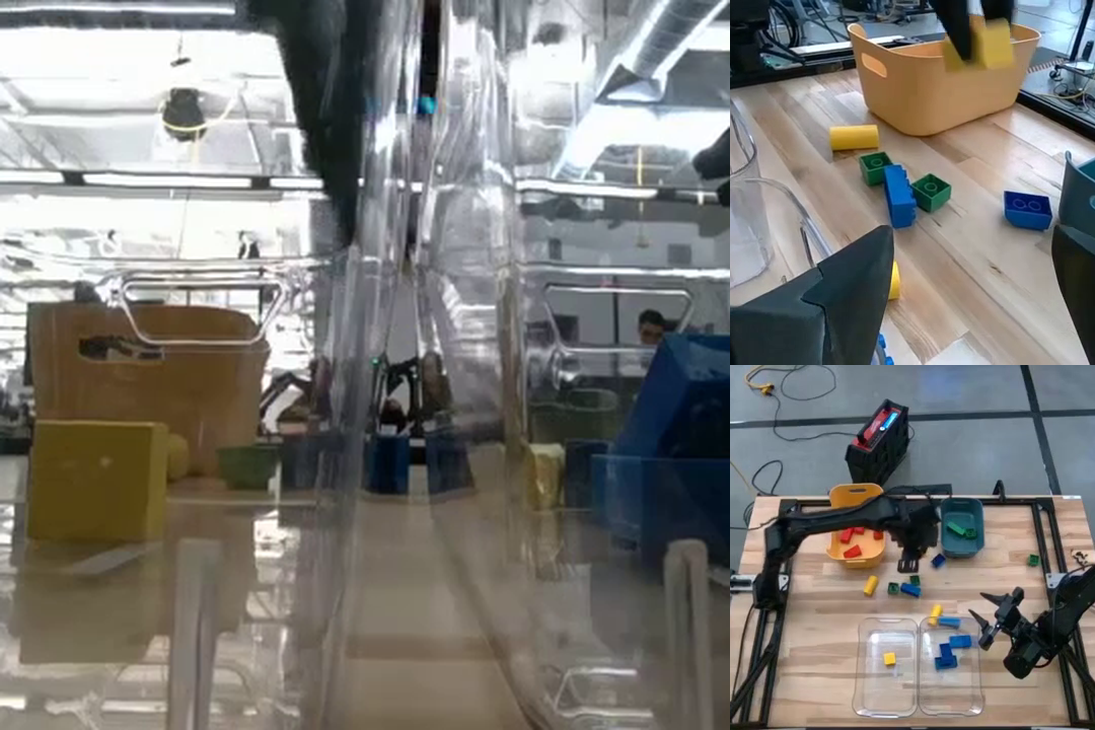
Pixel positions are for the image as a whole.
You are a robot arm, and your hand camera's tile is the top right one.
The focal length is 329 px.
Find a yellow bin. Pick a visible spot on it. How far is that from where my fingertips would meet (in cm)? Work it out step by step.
Where the fingertips would meet: at (972, 239), depth ≈ 10.9 cm
Yellow bin: at (937, 86), depth ≈ 41.5 cm
Forward = object depth − fingertip depth = 41.5 − 10.9 = 30.6 cm
Right of the fingertips ≈ -1.5 cm
Down from the fingertips ≈ -14.2 cm
Straight-line distance = √(forward² + right² + down²) = √(30.6² + (-1.5)² + (-14.2)²) = 33.8 cm
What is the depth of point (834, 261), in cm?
7.7
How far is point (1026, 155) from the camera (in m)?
0.448
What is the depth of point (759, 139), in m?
0.432
